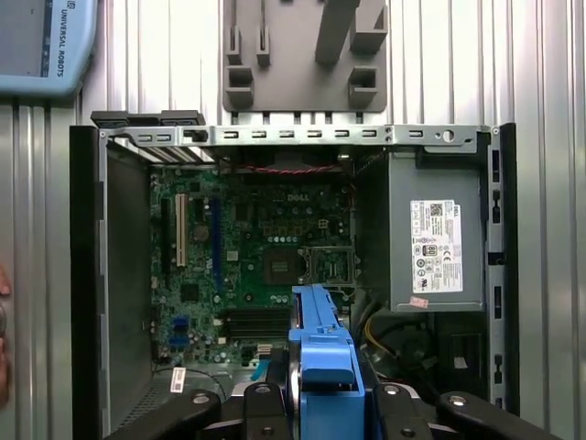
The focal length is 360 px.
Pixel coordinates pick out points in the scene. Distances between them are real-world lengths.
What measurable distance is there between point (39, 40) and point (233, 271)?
35.8 centimetres

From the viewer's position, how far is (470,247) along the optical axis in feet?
0.99

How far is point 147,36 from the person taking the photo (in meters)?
0.46

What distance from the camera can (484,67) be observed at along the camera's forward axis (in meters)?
0.47

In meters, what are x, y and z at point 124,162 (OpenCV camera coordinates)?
(-0.176, -0.065, 0.375)

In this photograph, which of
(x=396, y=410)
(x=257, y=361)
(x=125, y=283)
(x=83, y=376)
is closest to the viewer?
(x=396, y=410)

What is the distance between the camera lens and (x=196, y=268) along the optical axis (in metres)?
0.44

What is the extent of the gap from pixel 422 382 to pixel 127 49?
54.7cm

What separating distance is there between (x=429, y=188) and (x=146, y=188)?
1.043ft

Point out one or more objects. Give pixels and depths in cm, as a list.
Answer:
- grey power supply (434,247): 30.2 cm
- disk (322,345): 13.1 cm

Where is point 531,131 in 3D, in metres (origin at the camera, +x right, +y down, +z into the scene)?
(0.309, -0.121, 0.464)

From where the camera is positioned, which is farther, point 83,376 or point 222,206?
point 222,206

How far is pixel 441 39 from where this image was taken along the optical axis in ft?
1.52

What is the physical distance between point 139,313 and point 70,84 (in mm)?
280

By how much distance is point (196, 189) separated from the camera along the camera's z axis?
439 mm

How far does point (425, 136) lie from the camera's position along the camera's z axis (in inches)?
11.37

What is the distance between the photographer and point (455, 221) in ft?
0.99

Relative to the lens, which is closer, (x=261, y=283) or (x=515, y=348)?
(x=515, y=348)
